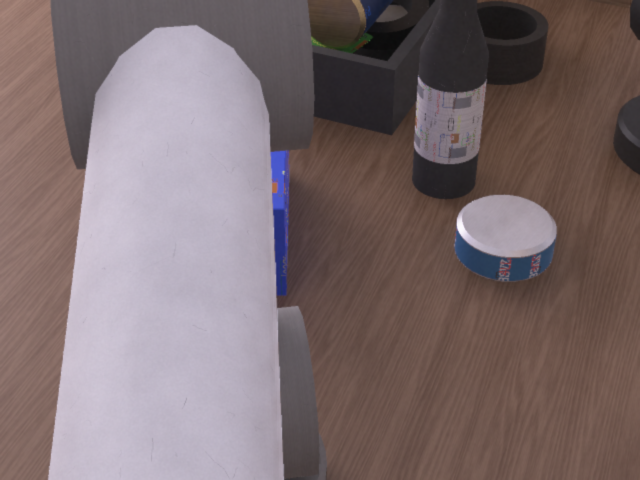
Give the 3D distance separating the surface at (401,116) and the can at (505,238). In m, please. A string stretched from the surface at (401,116) to the can at (505,238) would measure 0.244 m.
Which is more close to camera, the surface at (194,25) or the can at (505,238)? In the depth comparison of the surface at (194,25) and the can at (505,238), the closer one is the surface at (194,25).
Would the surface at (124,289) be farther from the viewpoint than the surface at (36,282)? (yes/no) No.
